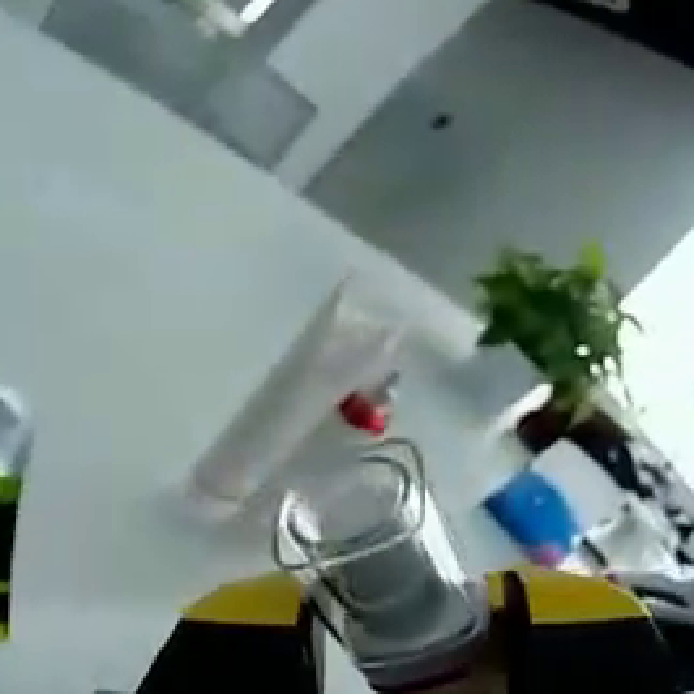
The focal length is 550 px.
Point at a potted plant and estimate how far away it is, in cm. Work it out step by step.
Position in the image: (564, 319)
Edge pixels: (514, 250), (592, 406)
Apparent size = √((592 − 514)² + (406 − 250)²) = 174 px
True size ≈ 35.0 cm
Depth = focal length × true size ÷ apparent size = 550 × 35.0 ÷ 174 = 110.6 cm
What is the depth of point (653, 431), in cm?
221.8
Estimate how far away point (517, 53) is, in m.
3.110
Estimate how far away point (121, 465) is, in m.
0.314
